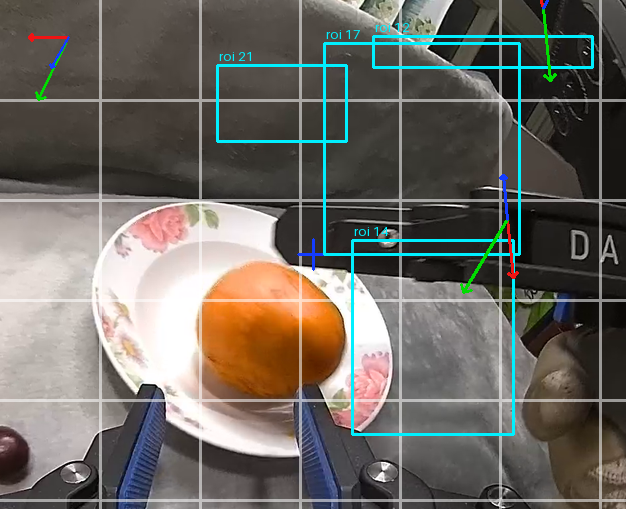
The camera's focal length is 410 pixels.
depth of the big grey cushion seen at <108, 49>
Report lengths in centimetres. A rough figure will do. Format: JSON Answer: {"answer_cm": 21}
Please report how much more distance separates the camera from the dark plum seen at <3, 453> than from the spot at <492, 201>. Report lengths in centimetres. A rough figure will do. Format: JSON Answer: {"answer_cm": 3}
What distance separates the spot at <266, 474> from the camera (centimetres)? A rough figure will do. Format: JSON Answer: {"answer_cm": 18}
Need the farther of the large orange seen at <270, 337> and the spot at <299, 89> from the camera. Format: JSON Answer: {"answer": "spot at <299, 89>"}
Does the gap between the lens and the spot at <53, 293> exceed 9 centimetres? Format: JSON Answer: {"answer": true}
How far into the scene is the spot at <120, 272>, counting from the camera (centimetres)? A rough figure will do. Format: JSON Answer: {"answer_cm": 20}
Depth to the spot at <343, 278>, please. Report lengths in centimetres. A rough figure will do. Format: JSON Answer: {"answer_cm": 28}
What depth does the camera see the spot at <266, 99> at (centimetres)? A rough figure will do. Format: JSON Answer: {"answer_cm": 30}
